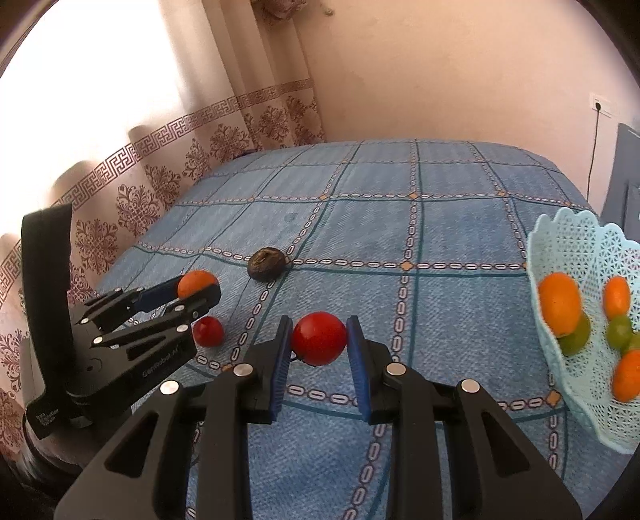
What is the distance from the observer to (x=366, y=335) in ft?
0.587

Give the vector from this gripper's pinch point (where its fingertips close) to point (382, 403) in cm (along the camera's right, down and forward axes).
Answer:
(1.9, 0.7, -6.4)

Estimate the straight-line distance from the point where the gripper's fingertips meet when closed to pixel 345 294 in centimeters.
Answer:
8.8

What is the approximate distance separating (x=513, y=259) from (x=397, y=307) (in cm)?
13.2

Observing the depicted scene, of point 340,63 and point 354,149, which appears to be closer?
point 354,149

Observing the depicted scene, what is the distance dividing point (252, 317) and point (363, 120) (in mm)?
1130

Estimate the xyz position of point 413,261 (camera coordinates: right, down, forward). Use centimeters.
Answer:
(9.1, -0.1, 22.0)

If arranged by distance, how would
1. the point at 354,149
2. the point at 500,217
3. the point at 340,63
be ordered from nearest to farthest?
1. the point at 500,217
2. the point at 354,149
3. the point at 340,63

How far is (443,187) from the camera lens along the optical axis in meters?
0.297

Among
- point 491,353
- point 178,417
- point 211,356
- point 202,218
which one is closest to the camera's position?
point 178,417

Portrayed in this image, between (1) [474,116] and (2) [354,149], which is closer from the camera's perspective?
(2) [354,149]

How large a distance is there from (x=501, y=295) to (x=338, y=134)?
46.28 inches

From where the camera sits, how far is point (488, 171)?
302mm

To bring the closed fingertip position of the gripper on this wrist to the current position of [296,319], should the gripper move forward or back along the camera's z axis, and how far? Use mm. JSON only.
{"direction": "forward", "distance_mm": 76}

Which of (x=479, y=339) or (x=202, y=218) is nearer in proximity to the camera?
(x=479, y=339)

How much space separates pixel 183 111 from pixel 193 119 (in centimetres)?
7.8

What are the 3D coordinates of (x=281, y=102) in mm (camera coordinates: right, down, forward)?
(-129, -574, 740)

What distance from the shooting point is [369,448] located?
0.381 ft

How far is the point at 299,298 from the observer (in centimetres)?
22.1

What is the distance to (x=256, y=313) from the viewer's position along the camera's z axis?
0.220 m

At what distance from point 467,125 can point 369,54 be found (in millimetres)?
545

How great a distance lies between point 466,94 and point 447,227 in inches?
39.30

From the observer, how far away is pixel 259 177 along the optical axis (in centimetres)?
44.9

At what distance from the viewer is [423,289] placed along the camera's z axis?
0.195 m

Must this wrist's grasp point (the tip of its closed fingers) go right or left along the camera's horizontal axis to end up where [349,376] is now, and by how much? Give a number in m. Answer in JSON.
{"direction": "right", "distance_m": 0.022}

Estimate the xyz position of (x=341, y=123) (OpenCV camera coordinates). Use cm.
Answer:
(11.9, -68.9, 107.8)

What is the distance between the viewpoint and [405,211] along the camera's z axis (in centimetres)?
28.0
